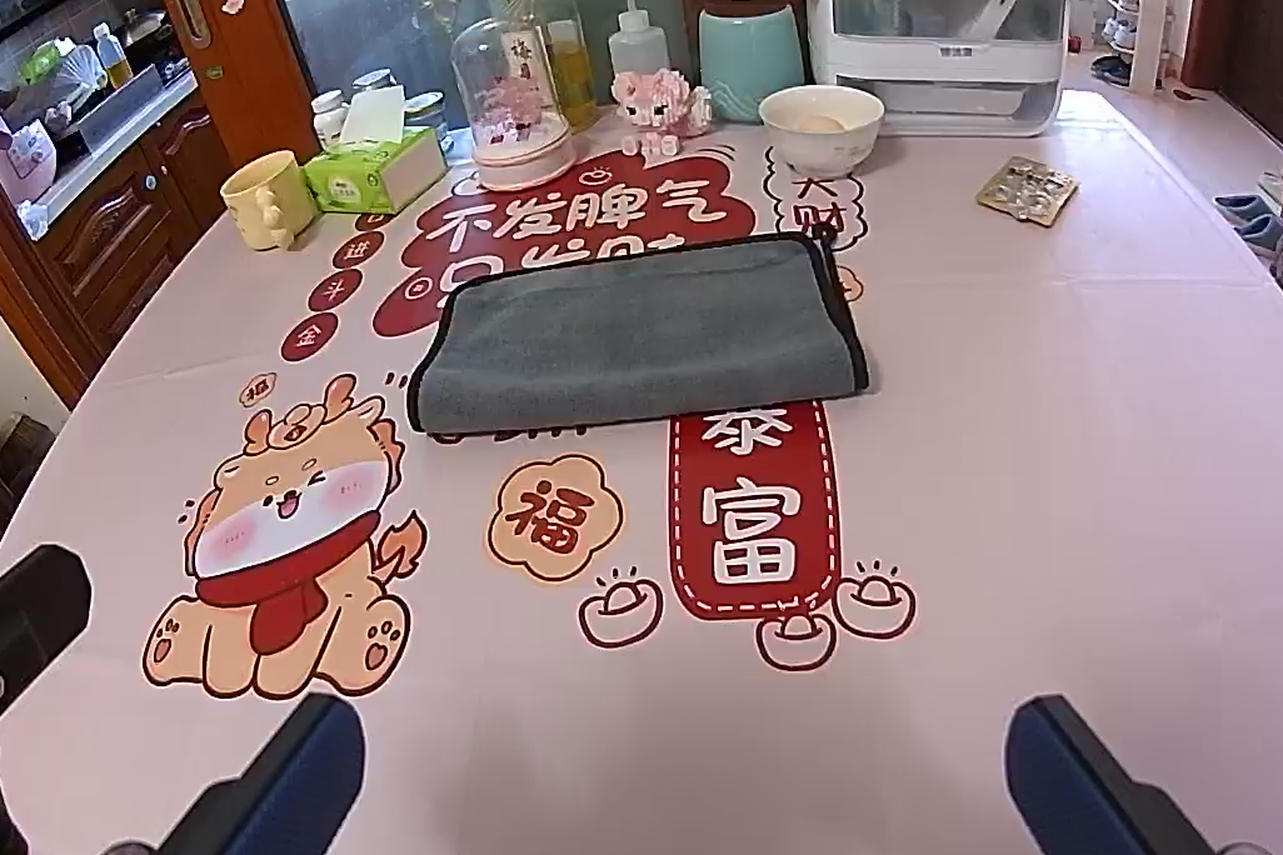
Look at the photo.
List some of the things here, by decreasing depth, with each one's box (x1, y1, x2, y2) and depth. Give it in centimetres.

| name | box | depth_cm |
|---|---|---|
| white squeeze bottle | [609, 9, 672, 76] | 72.0 |
| pink cat figurine | [611, 69, 712, 158] | 70.3 |
| green tissue box | [303, 128, 446, 214] | 69.9 |
| yellow mug | [220, 150, 318, 250] | 67.8 |
| white bowl | [759, 85, 885, 179] | 60.6 |
| gray folded towel | [409, 234, 868, 435] | 51.4 |

